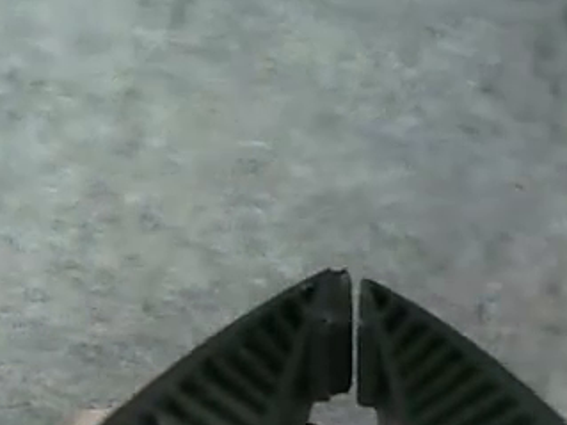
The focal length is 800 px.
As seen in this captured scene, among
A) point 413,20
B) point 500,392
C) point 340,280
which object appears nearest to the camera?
point 500,392

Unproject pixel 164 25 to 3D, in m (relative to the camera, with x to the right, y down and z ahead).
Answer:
(-0.032, -0.051, 0.225)

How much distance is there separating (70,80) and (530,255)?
14.1 centimetres

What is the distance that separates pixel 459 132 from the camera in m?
0.23

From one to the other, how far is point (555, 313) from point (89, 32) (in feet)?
0.52

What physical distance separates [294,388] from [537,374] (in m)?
0.16

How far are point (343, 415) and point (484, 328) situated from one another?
0.05 meters

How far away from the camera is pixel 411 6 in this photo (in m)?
0.22

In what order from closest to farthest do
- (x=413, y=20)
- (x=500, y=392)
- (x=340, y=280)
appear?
1. (x=500, y=392)
2. (x=340, y=280)
3. (x=413, y=20)

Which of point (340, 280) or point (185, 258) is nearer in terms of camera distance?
point (340, 280)

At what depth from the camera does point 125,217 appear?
0.790 feet

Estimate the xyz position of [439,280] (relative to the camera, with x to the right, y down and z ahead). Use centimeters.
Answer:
(4.7, 2.1, 23.9)

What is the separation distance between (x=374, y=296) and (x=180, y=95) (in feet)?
0.39

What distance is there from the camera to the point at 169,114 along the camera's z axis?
232 mm

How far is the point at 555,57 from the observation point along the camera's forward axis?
21.9cm

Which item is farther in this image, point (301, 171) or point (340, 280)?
point (301, 171)

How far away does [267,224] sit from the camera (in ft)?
0.78

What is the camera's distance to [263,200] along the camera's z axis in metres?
0.24

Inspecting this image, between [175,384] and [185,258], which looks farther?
[185,258]

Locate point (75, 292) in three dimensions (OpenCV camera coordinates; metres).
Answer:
(-0.059, 0.023, 0.248)

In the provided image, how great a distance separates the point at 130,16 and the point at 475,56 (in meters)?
0.10

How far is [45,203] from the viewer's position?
0.24 metres

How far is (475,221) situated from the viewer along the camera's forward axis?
0.23 metres
